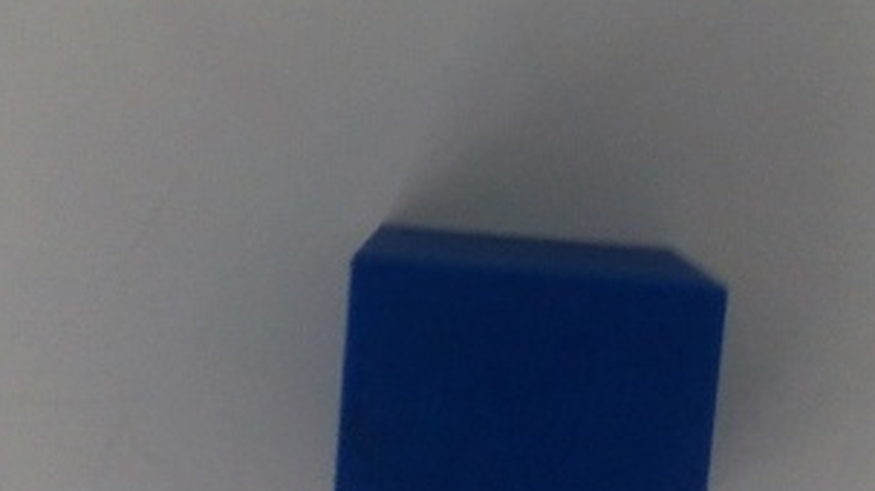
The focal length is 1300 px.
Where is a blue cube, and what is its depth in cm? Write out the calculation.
Pixel: (529, 437)
Edge pixels: (340, 423), (711, 454)
Size in pixels = √((711 - 340)² + (454 - 423)²) = 372 px
Physical size ≈ 4.8 cm
Depth = focal length · physical size / size in pixels = 1300 · 4.8 / 372 = 16.8 cm
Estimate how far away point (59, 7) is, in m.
0.212
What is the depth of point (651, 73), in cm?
21.2
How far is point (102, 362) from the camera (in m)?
0.217
